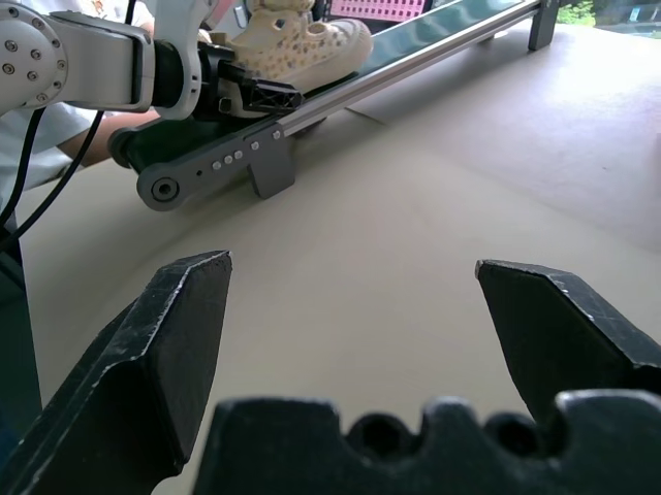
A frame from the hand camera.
the surface at (256, 81) depth value (cm) = 31
front-most of the surface at (249, 29), the surface at (43, 392) = surface at (43, 392)
camera depth of the surface at (523, 349) (cm) = 8
estimated depth of the surface at (545, 109) (cm) = 40
the surface at (311, 213) depth (from camera) (cm) = 34
the surface at (184, 93) depth (cm) = 29
